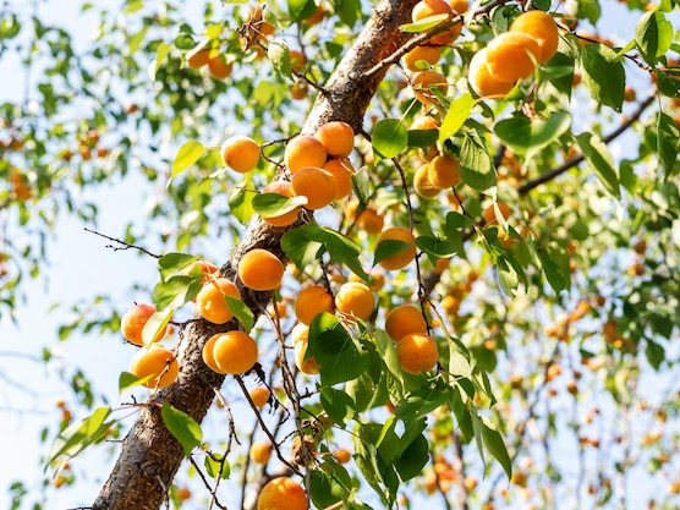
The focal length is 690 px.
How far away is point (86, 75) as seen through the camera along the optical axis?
3.36 meters

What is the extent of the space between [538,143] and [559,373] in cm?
317

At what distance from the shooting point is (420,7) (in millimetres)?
1073

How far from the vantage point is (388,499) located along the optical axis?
0.88 metres

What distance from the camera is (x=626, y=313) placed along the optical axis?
7.96 ft

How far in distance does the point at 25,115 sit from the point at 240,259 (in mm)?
3099

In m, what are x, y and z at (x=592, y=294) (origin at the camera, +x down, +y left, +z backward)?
(0.18, -1.14, -3.11)

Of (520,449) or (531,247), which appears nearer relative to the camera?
(531,247)

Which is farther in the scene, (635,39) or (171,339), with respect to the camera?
(171,339)

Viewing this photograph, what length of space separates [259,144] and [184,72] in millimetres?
2096

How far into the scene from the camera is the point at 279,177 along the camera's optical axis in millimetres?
1111

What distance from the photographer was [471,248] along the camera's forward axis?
3616 millimetres

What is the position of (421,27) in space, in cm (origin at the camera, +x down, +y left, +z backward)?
(-28, -10, -86)

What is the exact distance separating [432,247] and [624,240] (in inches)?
76.6

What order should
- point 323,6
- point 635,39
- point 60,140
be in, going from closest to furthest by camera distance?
point 635,39, point 323,6, point 60,140

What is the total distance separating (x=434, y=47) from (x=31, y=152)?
3.16 m

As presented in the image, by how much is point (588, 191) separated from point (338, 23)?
1.24 m

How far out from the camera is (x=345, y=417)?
2.92 feet

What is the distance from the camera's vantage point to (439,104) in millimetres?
1010

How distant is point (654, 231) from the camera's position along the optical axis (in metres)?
2.64

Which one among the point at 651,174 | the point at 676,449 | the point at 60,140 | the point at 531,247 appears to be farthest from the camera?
the point at 676,449

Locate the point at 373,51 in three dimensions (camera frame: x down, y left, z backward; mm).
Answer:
(-344, -57, -1176)
